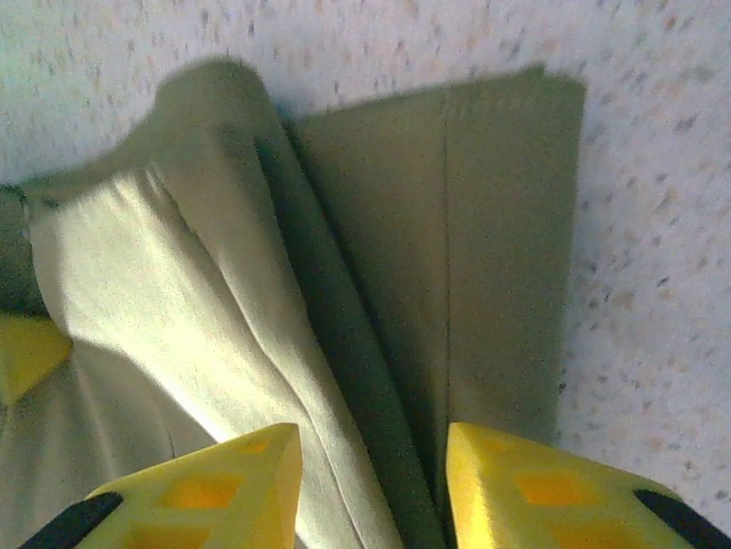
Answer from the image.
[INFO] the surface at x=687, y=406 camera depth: 11.2 cm
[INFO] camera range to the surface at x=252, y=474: 6.9 cm
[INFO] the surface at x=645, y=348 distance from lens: 11.5 cm
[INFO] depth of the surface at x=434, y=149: 12.6 cm
